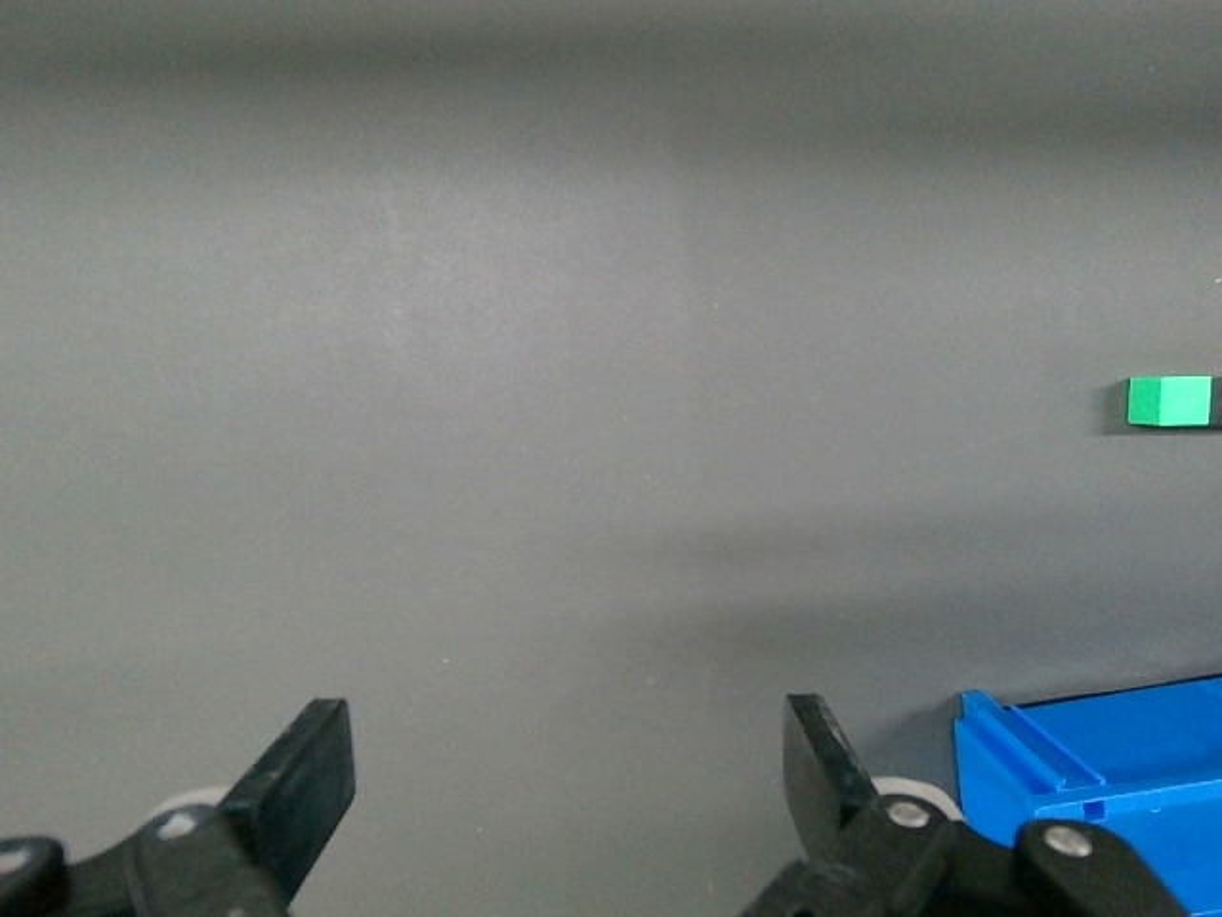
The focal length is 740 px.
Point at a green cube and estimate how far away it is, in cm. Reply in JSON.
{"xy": [1159, 400], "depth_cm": 53.8}
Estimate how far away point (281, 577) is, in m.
0.56
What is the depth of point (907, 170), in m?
0.54
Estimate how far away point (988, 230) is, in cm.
54.4
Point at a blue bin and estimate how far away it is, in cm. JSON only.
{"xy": [1127, 763], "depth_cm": 47.8}
